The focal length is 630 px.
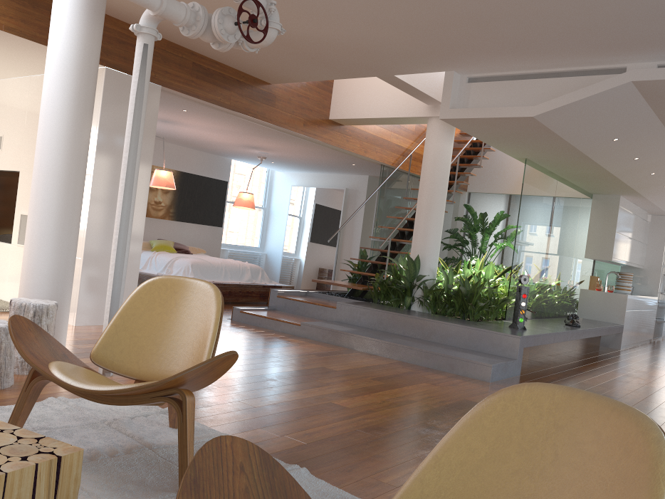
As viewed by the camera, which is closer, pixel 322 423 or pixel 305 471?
pixel 305 471

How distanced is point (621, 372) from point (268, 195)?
7841 mm

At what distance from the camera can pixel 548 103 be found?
17.3ft

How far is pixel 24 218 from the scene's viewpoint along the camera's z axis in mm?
6124

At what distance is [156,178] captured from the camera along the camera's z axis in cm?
828

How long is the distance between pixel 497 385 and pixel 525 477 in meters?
4.15

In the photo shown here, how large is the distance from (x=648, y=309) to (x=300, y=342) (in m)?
7.30

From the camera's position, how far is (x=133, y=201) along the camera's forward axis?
12.8 feet

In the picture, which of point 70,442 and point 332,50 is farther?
point 332,50

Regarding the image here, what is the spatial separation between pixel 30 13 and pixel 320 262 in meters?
7.57

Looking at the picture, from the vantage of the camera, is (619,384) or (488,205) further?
(488,205)

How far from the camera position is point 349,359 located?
5.58 meters

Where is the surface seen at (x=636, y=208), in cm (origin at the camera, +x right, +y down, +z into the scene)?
(496, -66, 1037)

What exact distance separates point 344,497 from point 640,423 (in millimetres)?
1534

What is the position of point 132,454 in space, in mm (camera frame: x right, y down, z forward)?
(-822, 844, 2582)

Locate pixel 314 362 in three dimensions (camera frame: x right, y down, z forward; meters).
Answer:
(-0.15, 0.93, 5.20)

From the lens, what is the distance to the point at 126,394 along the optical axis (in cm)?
229

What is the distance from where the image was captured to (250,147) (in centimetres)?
987

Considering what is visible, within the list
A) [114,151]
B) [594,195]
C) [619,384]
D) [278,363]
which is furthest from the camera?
[594,195]

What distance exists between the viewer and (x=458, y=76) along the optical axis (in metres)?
5.90

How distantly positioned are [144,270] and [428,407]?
5.92 metres

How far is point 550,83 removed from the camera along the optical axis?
5.41 m

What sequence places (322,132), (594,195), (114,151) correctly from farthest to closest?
1. (594,195)
2. (322,132)
3. (114,151)
